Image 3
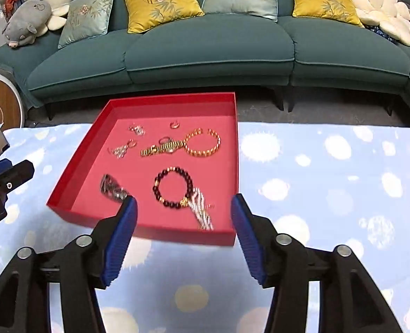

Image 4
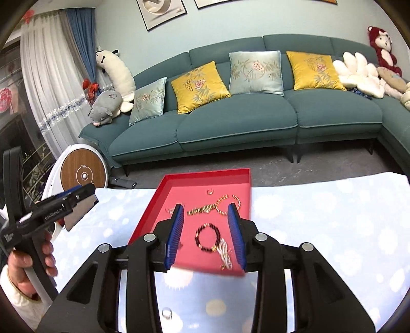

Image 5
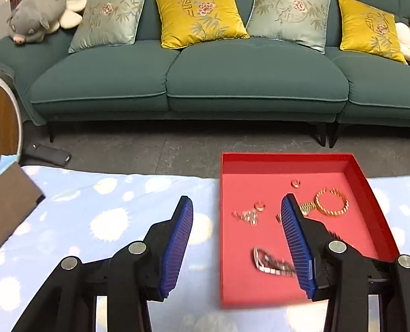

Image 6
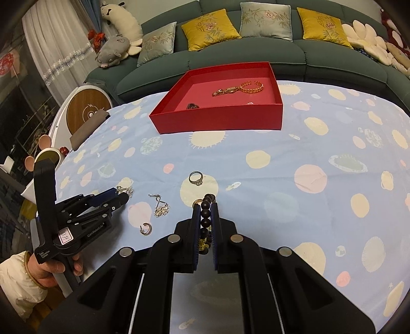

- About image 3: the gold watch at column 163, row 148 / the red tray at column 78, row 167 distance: 14.0 cm
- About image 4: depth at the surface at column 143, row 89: 130.9 cm
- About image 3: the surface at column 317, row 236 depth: 22.4 cm
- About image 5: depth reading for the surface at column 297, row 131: 112.3 cm
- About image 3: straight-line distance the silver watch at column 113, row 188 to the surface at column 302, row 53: 79.7 cm
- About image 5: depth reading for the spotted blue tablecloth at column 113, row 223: 35.0 cm
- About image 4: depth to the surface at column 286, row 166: 91.2 cm
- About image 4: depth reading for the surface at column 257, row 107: 81.7 cm
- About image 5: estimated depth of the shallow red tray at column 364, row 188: 32.7 cm
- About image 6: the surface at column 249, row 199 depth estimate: 17.9 cm
